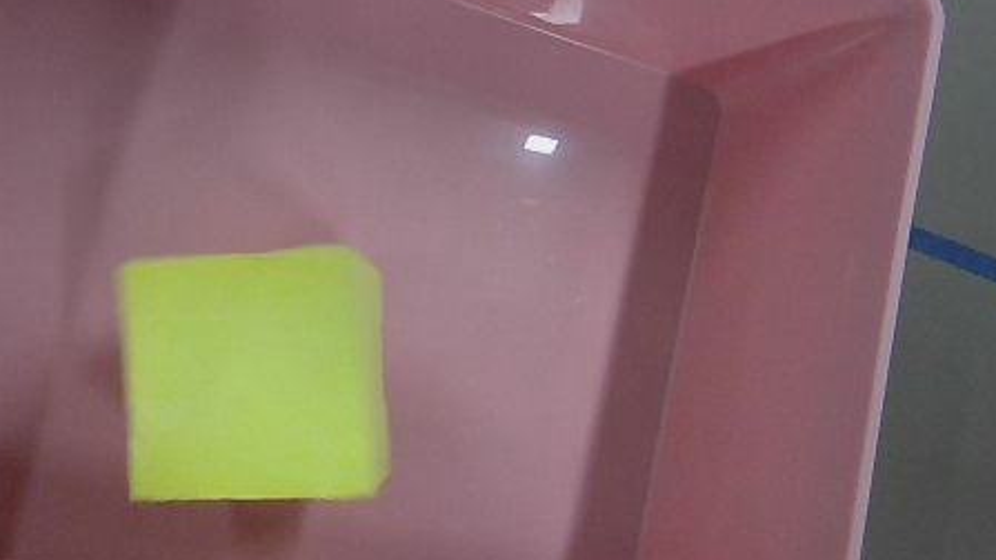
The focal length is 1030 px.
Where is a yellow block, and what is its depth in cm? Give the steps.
Location: (254, 376)
Edge pixels: (247, 254), (260, 495)
Size in the image = √((260 - 247)² + (495 - 254)²) = 241 px
Physical size ≈ 6.6 cm
Distance from the camera = focal length × physical size / size in the image = 1030 × 6.6 / 241 = 28.2 cm
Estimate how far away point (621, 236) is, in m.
0.39
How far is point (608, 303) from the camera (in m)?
0.38
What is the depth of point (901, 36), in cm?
32.0
